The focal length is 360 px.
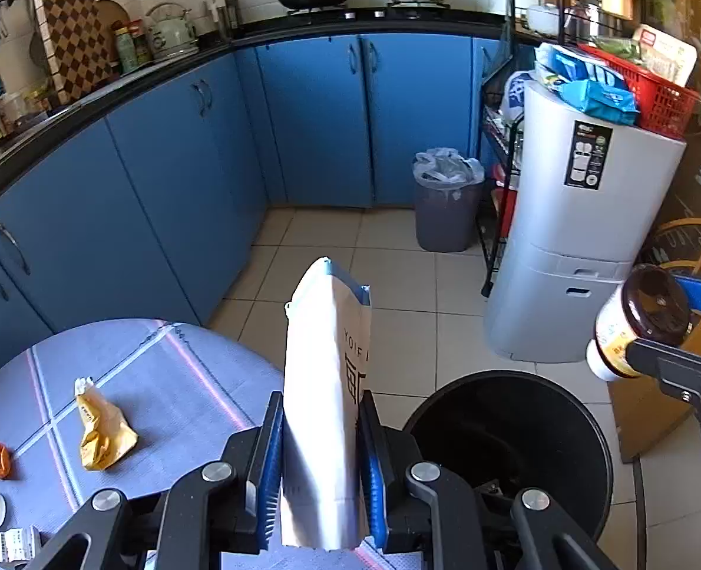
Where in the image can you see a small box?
(17, 547)

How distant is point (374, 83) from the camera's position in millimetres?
1123

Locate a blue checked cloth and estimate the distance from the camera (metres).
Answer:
[181,388], 0.262 metres

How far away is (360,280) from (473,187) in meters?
0.492

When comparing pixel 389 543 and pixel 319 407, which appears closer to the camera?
pixel 389 543

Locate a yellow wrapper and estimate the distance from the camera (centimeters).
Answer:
[101, 430], 22.0 centimeters

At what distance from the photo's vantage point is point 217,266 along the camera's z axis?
111.2 cm

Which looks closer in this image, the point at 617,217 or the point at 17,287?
the point at 17,287

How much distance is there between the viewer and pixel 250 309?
115.3 centimetres

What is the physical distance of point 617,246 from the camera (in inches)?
25.44

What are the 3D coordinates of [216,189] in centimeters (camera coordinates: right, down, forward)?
(-41.5, -30.9, 106.9)

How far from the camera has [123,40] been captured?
1.012 metres

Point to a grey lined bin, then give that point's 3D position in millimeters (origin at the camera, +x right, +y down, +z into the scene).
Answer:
(446, 200), at (310, -277, 1130)

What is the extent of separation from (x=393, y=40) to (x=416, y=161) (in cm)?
46.8

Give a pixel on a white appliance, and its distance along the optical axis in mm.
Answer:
(581, 223), 633 mm

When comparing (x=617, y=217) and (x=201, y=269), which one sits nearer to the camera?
(x=617, y=217)

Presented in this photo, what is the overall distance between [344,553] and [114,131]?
2.712 feet

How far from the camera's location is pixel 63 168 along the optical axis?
19.37 inches

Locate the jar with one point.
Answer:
(640, 323)

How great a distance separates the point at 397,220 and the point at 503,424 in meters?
1.162

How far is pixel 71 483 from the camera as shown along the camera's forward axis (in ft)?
0.644

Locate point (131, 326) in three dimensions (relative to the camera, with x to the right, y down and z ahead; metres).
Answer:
(-0.219, 0.038, 0.315)

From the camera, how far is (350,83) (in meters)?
1.120
